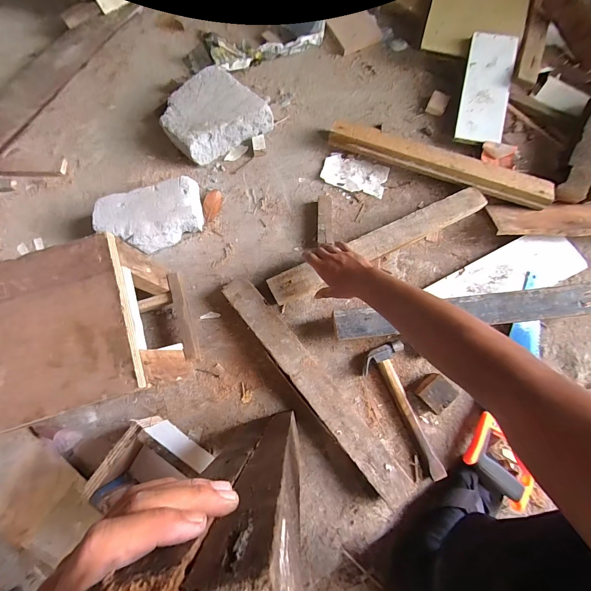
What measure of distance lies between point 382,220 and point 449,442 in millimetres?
469

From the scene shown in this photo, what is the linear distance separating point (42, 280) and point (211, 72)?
59.7cm

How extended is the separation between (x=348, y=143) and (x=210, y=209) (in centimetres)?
34.9

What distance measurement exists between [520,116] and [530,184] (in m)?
0.199

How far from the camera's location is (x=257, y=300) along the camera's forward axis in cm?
60.7

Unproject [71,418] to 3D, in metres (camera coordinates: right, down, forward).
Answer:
(-0.425, 0.233, 0.583)

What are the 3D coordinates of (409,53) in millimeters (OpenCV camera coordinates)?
(289, -616, 783)

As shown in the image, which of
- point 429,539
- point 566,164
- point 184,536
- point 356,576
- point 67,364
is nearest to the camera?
point 184,536

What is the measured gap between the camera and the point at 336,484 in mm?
559

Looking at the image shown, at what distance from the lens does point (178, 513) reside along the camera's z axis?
149 millimetres

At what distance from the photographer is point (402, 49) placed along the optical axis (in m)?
0.788

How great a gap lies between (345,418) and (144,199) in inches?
22.73

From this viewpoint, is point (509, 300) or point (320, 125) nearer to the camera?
point (509, 300)

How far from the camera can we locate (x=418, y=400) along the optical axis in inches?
23.11

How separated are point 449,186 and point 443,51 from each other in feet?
1.170

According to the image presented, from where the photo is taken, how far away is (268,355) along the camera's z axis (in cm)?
60.4

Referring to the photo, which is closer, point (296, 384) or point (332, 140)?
point (296, 384)

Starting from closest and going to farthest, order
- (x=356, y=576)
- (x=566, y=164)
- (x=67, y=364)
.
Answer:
(x=67, y=364), (x=356, y=576), (x=566, y=164)

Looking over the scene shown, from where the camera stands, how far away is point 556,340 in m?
0.626

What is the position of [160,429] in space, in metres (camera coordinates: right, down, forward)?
(-0.236, 0.235, 0.537)

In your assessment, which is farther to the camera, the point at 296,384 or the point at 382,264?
the point at 382,264

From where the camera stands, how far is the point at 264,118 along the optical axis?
70.3 cm

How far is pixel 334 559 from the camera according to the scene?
545 mm
